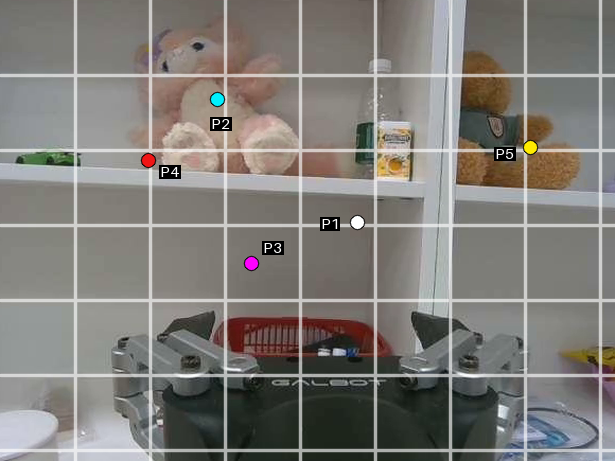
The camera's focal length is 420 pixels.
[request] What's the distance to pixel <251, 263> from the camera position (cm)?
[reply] about 71.8 centimeters
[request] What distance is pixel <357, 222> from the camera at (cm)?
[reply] about 73.2 centimeters
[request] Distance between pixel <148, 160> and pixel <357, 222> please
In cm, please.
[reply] about 37.3 centimeters
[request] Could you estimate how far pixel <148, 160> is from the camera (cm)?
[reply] about 68.9 centimeters
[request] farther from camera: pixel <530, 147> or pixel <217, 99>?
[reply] pixel <530, 147>
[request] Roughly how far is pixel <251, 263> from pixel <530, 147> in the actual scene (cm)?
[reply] about 53.5 centimeters
